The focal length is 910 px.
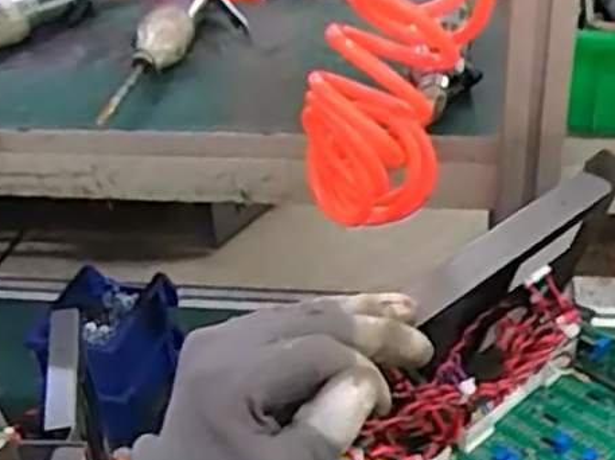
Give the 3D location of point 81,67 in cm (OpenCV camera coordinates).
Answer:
(-19.9, -14.2, 81.2)

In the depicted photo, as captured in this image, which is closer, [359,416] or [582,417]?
[359,416]

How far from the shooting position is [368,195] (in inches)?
21.03

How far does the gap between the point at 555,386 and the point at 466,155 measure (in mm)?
189

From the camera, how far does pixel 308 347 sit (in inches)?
14.60

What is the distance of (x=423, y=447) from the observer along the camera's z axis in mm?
476

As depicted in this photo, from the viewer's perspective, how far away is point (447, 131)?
2.176 ft

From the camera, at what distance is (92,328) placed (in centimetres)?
98.3

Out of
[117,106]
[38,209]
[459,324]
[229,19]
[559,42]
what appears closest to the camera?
[459,324]

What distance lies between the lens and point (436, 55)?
512 millimetres

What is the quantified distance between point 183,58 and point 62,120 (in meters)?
0.115

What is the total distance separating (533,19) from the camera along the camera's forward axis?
22.41 inches

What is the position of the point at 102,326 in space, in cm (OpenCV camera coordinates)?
(-22.2, 10.5, 98.6)

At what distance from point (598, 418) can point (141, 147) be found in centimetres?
38.9

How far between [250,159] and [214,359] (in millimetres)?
345

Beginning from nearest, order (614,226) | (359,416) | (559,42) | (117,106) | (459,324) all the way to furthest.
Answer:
(359,416)
(459,324)
(559,42)
(117,106)
(614,226)

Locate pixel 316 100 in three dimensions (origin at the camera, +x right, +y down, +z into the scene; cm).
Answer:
(0.5, -7.2, 51.2)

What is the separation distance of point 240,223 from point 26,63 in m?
0.493

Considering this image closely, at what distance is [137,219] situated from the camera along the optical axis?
1.319 metres

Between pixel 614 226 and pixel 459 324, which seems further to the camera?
pixel 614 226

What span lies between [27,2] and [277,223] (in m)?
0.523

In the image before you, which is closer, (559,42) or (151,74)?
(559,42)

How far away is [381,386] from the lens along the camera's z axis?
375 millimetres
